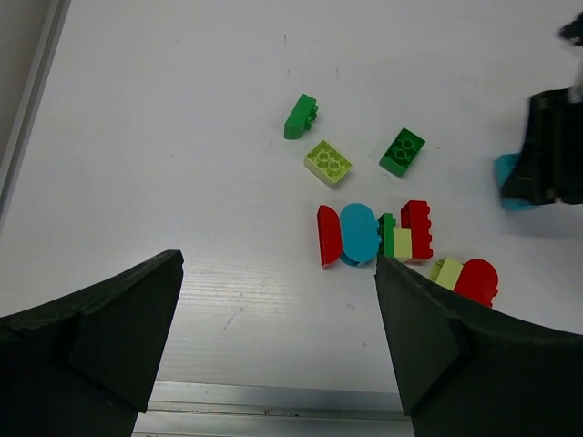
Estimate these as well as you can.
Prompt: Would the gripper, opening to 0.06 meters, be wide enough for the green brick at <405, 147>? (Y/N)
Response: Y

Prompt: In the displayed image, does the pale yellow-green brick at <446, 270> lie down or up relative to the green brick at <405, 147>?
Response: down

